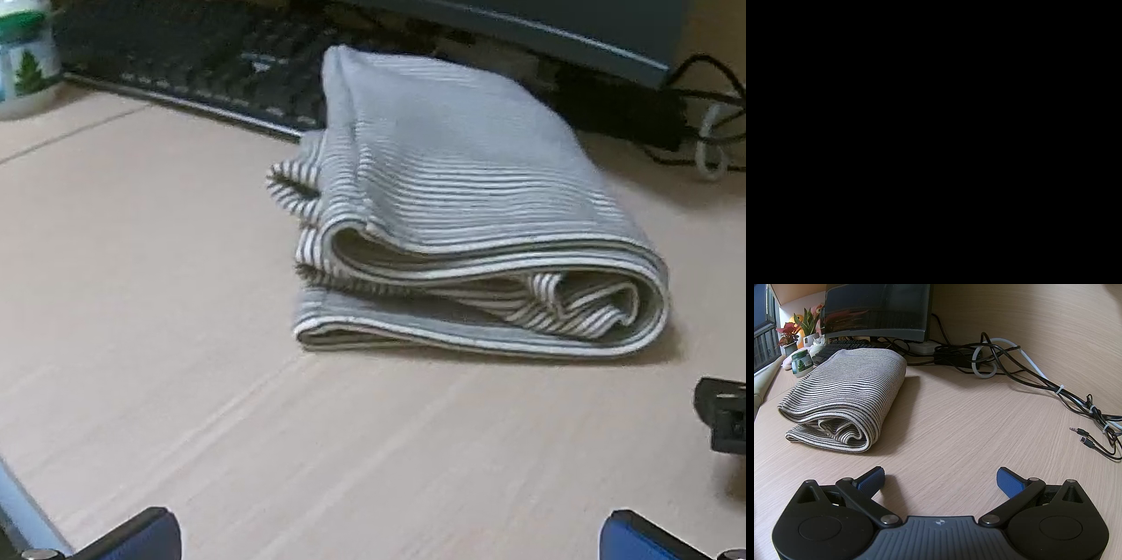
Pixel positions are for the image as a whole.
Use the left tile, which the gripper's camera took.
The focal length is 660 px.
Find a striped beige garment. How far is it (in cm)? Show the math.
Pixel: (466, 214)
Opposite edges: (270, 194), (628, 213)
Size in pixels = sqrt((628 - 270)^2 + (213 - 194)^2) = 359 px
Actual size ≈ 15.7 cm
Depth = focal length * actual size / size in pixels = 660 * 15.7 / 359 = 28.9 cm
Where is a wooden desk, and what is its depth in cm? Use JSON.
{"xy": [140, 338], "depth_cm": 26.9}
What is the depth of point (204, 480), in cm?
21.9
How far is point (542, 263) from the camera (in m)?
0.252
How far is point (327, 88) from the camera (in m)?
0.325
